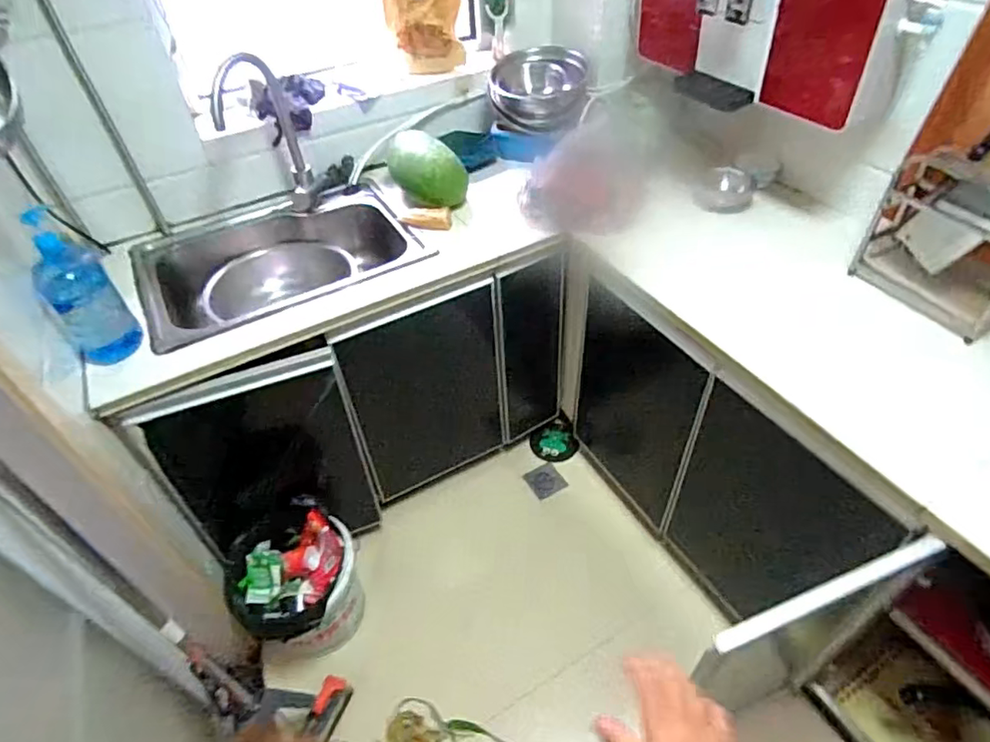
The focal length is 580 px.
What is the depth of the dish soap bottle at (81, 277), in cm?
104.3
